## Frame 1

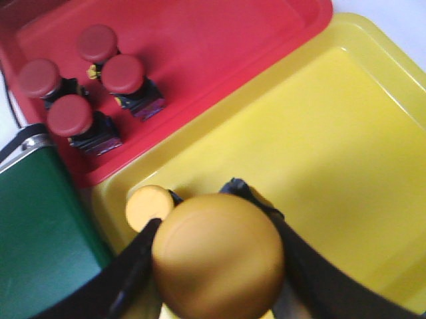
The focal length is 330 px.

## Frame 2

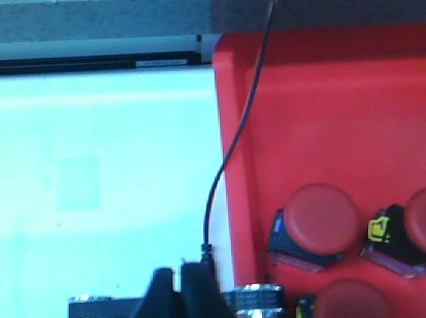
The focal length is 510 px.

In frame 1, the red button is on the left.
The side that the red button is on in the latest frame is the right.
